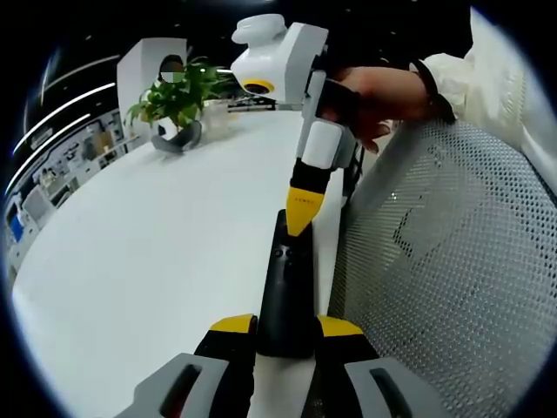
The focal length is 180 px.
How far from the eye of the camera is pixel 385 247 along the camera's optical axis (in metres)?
0.136

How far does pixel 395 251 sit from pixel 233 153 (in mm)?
395

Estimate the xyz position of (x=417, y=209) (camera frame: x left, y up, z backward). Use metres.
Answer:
(-0.098, 0.010, -0.114)

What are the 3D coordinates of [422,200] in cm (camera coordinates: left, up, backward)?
(-10.1, 1.7, -11.1)

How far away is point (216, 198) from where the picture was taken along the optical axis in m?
0.250

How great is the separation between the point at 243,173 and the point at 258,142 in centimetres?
20.9

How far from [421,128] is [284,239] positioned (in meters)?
0.165

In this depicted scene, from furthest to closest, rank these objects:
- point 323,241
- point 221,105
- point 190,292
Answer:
point 221,105
point 323,241
point 190,292

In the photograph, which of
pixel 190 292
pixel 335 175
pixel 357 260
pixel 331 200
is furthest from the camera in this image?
pixel 335 175

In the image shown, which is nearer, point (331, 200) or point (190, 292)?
point (190, 292)

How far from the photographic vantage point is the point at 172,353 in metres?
0.091

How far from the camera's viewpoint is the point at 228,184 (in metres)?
0.281

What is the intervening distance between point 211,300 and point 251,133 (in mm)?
574

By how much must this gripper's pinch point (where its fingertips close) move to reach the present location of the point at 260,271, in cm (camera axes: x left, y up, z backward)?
(2.1, 0.9, -3.1)

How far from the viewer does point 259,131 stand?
0.598 meters

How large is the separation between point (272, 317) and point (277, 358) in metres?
0.031

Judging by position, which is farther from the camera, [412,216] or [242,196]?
[242,196]

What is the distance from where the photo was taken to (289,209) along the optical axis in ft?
0.455

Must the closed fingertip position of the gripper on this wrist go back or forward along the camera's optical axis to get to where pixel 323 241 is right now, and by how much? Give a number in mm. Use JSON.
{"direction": "forward", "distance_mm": 59}

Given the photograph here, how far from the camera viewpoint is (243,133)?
1.886 ft

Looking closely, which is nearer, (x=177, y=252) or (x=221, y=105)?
(x=177, y=252)

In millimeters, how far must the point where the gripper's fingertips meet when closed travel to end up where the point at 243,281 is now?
42

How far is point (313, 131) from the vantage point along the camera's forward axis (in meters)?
0.100

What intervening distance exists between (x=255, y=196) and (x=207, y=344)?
0.674 feet

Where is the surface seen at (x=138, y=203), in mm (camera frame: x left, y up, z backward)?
(269, 36, -250)

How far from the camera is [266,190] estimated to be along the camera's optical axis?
0.262 meters

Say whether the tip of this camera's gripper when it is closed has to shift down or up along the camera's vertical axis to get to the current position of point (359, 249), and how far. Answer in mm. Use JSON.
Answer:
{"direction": "up", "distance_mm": 25}
